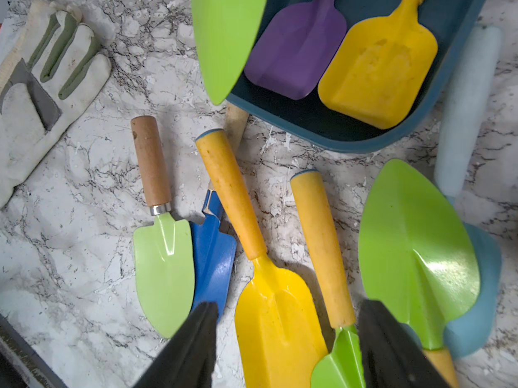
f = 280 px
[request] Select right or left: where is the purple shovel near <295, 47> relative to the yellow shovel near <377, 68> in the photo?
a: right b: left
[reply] b
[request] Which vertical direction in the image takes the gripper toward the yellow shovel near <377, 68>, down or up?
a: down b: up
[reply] b
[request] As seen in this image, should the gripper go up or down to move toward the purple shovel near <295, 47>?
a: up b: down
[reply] a
